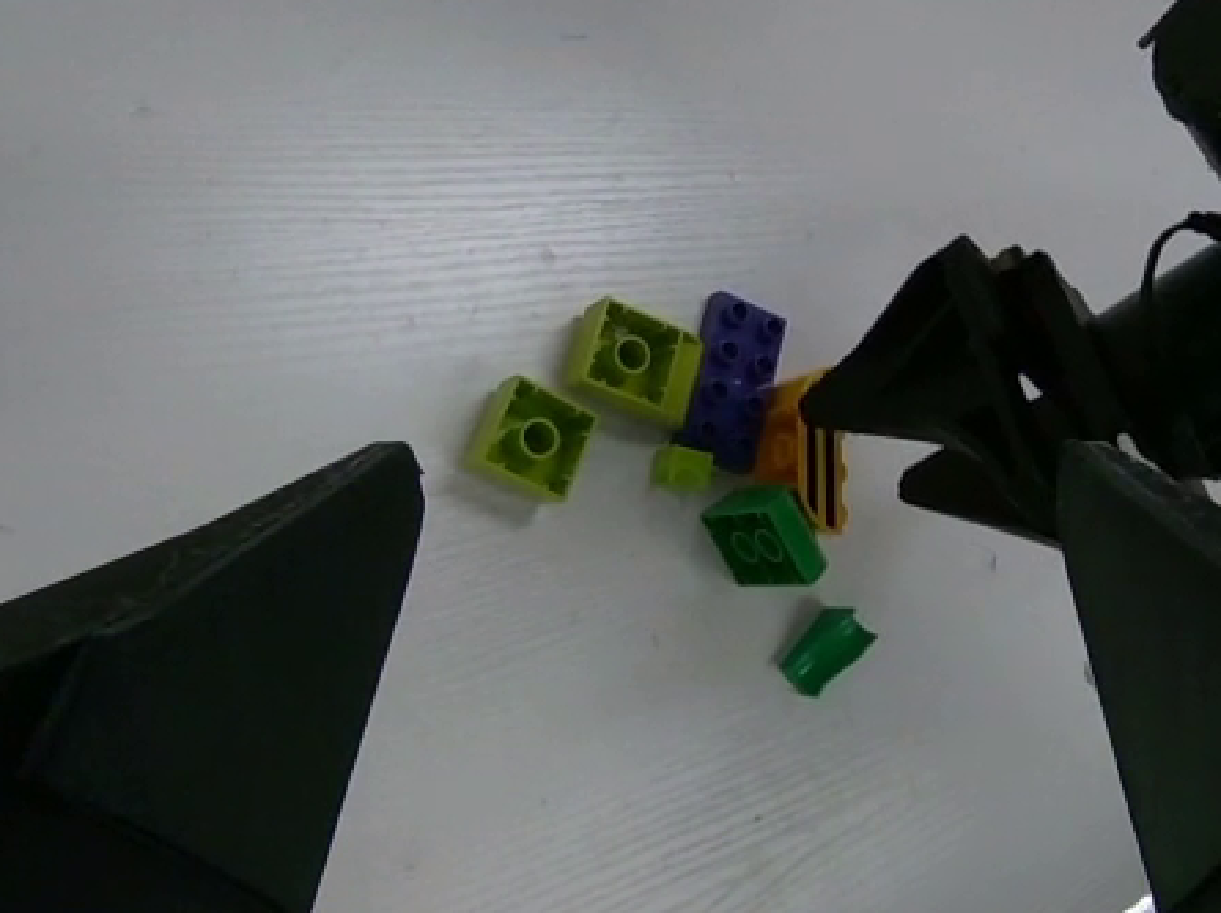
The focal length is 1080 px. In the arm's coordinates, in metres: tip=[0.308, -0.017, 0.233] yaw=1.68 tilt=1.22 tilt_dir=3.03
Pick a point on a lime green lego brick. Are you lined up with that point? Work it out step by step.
Lime green lego brick: at (530, 440)
Where the gripper would land if it went straight down: (381, 562)
Offset right in the image ≈ 0.042 m
Offset up in the image ≈ 0.041 m
Image right, in the arm's axes = (cos(yaw), sin(yaw)) = (cos(1.68), sin(1.68)) = (-0.109, 0.994)
Image up, in the arm's axes = (-sin(yaw), cos(yaw)) = (-0.994, -0.109)
Move = offset right * image right + offset up * image up = 0.042 * (-0.109, 0.994) + 0.041 * (-0.994, -0.109) = (-0.045, 0.037) m
New position = tip + move = (0.308, -0.017) + (-0.045, 0.037) = (0.263, 0.020) m
Distance to move = sqrt((-0.045)^2 + 0.037^2) = 0.058 m
Lined up (within 0.02 m)? 0.058 >= 0.02, so no
